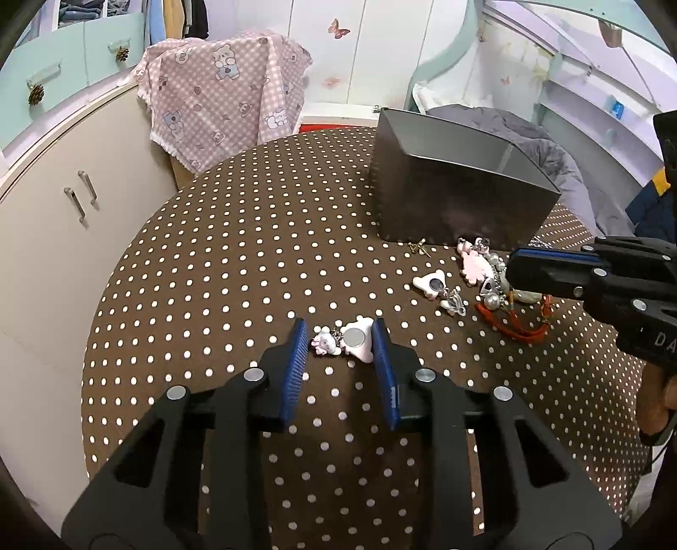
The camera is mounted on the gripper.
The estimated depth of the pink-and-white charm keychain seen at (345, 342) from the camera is 0.124 metres.
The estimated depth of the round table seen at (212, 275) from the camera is 0.146 metres.
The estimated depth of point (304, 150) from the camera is 0.258 metres.
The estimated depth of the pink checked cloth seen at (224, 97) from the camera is 0.680 metres.
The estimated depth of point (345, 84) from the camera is 1.312 metres.
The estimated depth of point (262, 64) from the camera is 0.621 metres.
